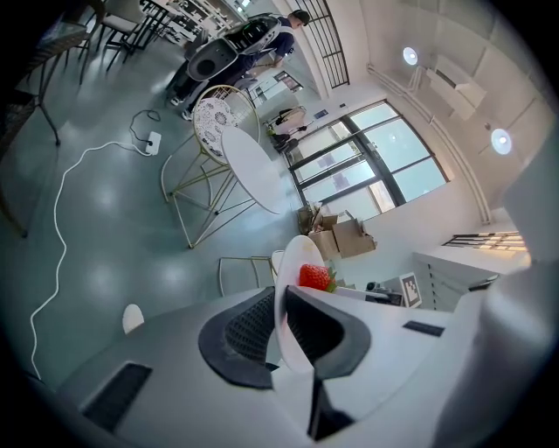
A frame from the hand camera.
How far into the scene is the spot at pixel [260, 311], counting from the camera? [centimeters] 8.1
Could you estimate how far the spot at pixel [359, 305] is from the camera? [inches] 2.5
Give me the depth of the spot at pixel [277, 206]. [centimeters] 63.7
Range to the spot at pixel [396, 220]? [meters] 2.746
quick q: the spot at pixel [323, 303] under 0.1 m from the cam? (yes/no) Yes
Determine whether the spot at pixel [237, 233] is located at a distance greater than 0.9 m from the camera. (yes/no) Yes
